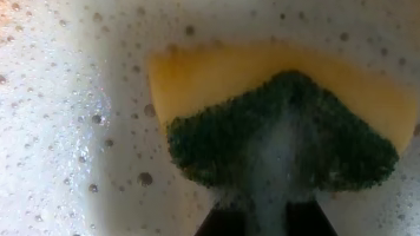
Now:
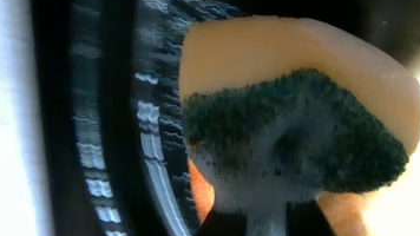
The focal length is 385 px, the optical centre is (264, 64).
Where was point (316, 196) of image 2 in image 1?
on the gripper
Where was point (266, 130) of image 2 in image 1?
moved
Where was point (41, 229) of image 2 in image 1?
out of view
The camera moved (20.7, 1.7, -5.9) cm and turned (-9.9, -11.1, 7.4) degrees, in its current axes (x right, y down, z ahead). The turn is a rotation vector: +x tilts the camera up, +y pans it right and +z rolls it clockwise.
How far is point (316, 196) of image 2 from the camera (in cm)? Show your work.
Match in image 1: it moves with the camera, so can't triangulate
Depth by eye ≈ 8.8 cm
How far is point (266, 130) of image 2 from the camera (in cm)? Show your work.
Match in image 1: it moved, so can't triangulate
Depth by eye ≈ 8.5 cm
